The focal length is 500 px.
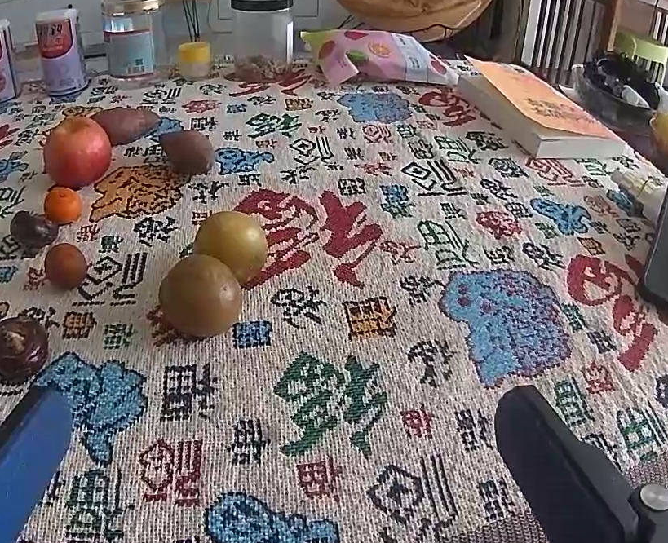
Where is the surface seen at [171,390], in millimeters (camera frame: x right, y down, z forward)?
(-89, 67, 263)

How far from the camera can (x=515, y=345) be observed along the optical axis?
30.6 cm

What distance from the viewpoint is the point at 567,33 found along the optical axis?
1.89 meters

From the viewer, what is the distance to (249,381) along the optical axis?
0.27 meters

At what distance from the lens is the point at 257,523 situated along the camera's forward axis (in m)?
0.21

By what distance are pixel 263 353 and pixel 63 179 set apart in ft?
0.86

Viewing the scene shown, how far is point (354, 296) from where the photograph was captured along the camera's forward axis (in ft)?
1.09

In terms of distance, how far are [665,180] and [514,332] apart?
369 mm

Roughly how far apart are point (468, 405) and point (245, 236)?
0.17 m

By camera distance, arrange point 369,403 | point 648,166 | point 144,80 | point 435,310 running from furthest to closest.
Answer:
1. point 144,80
2. point 648,166
3. point 435,310
4. point 369,403

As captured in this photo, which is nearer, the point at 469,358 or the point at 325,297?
the point at 469,358

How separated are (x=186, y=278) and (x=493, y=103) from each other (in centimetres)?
46.0

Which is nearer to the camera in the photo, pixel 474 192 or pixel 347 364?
pixel 347 364

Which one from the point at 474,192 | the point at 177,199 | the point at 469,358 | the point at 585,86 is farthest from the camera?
the point at 585,86

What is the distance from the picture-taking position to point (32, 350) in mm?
251

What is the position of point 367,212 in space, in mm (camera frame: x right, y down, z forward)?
(28, -48, 409)

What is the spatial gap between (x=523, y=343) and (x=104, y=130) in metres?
0.43

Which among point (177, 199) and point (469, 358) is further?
point (177, 199)

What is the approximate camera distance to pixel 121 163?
0.45 metres

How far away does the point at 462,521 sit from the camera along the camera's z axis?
215 mm

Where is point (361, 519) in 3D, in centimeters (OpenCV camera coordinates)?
(1.5, 11.6, 21.6)

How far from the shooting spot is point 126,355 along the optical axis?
277 millimetres

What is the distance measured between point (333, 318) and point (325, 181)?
0.518 feet
